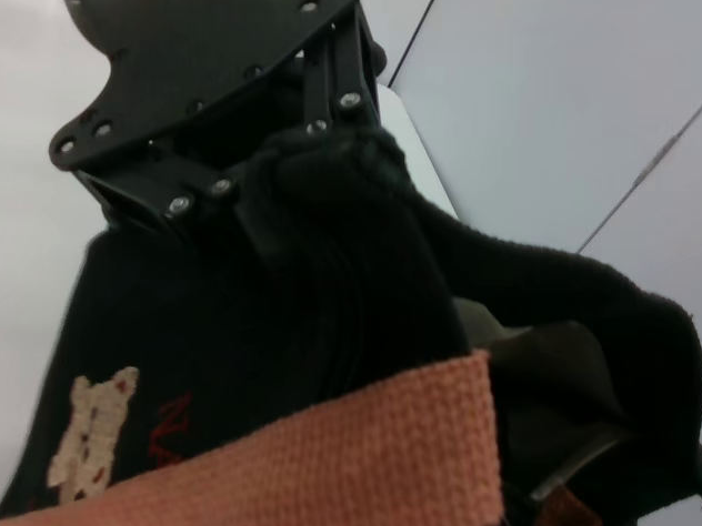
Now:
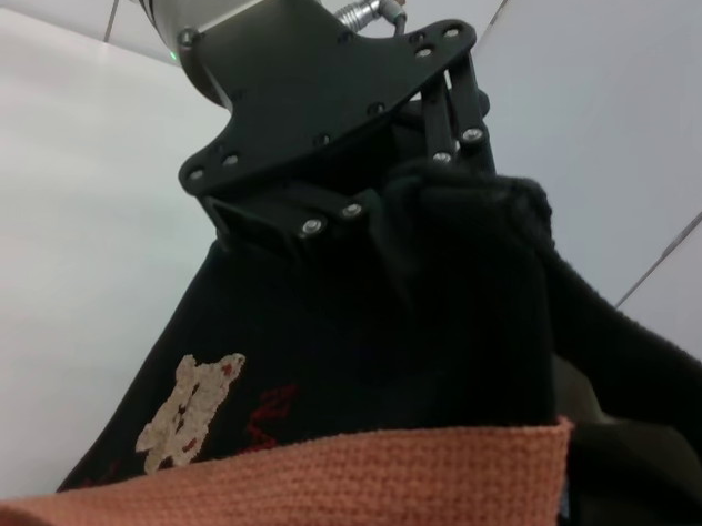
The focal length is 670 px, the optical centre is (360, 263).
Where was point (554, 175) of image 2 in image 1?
[525, 108]
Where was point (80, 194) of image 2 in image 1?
[33, 161]
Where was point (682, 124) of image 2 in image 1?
[650, 46]
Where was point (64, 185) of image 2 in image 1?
[16, 153]
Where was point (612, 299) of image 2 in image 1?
[586, 231]
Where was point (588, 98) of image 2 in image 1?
[555, 24]
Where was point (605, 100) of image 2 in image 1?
[573, 25]
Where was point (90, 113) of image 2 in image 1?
[39, 75]
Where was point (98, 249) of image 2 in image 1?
[55, 216]
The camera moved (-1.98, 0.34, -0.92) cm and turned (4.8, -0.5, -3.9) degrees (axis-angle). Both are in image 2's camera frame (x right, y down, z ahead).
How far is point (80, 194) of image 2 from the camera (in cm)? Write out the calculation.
Match in image 1: (33, 161)
Lens distortion: small
Corrected for the turn = (33, 161) rotated by (-4.8, 0.5, 3.9) degrees = (49, 197)
Parallax in x = 49 − 80 = -31 px
Pixels from centre = 49 − 360 = -311 px
Depth = (focal length × move right − pixels from centre × move ahead) / parallax = (670 × (-1.98) − (-311) × (-0.92)) / (-31) = (-1326.6 − 286.12) / (-31) = -1612.72 / (-31) = 52.0 cm
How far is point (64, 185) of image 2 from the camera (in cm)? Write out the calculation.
Match in image 1: (16, 153)
Lens distortion: small
Corrected for the turn = (16, 153) rotated by (-4.8, 0.5, 3.9) degrees = (33, 188)
Parallax in x = 33 − 64 = -31 px
Pixels from centre = 33 − 360 = -327 px
Depth = (focal length × move right − pixels from centre × move ahead) / parallax = (670 × (-1.98) − (-327) × (-0.92)) / (-31) = (-1326.6 − 300.84) / (-31) = -1627.44 / (-31) = 52.5 cm
